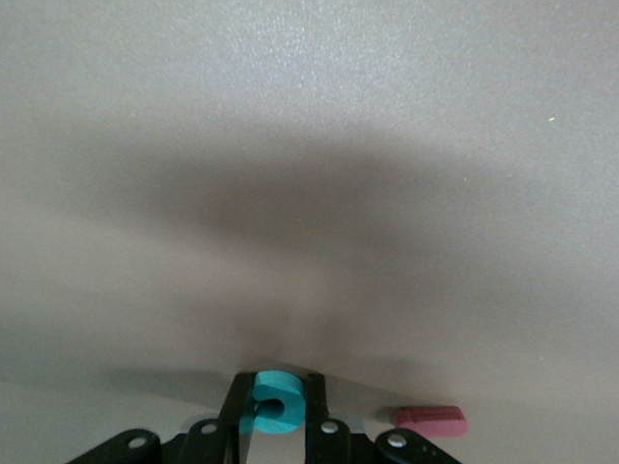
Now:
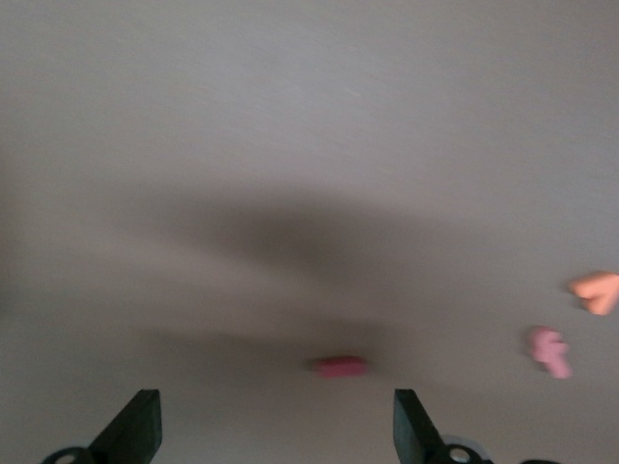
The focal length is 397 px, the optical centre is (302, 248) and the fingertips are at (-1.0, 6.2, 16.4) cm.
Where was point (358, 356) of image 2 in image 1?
[453, 406]
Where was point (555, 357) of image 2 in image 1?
out of view
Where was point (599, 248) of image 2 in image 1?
out of view
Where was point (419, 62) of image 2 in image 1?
out of view
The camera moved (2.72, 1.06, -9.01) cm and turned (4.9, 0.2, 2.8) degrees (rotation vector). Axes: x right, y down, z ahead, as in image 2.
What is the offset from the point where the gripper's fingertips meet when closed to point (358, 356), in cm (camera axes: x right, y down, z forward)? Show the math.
In image 1: (453, 406)
Lens distortion: small
Without the rotation = (453, 406) rotated by (-4.9, -0.2, -2.8) degrees = (466, 439)
Disparity in x = 466 − 358 = 108 px
Pixels from centre = 466 − 302 = 164 px
Depth = (focal length × move right − pixels from centre × move ahead) ÷ disparity = (397 × 2.72 − 164 × (-9.01)) ÷ 108 = (1079.84 − (-1477.64)) ÷ 108 = 2557.48 ÷ 108 = 23.7 cm
Right of the camera = (x − centre x) × depth ÷ focal length = (358 − 302) × 23.7 ÷ 397 = 3.3 cm
Down from the camera = (y − centre y) × depth ÷ focal length = (356 − 248) × 23.7 ÷ 397 = 6.4 cm
From the fingertips = (right, down, depth) − fingertips = (3.3, 6.4, 23.7) − (-1.0, 6.2, 16.4) = (4.3, 0.2, 7.3) cm
Would closing now pinch that exact spot? no
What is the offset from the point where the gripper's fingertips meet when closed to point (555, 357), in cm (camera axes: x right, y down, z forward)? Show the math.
In image 1: out of view, so can't triangulate
Depth ≈ 23.7 cm
Right of the camera ≈ 15.3 cm
Down from the camera ≈ 6.6 cm
From the fingertips = (right, down, depth) − fingertips = (15.3, 6.6, 23.7) − (-1.0, 6.2, 16.4) = (16.3, 0.4, 7.3) cm
Would closing now pinch that exact spot? no
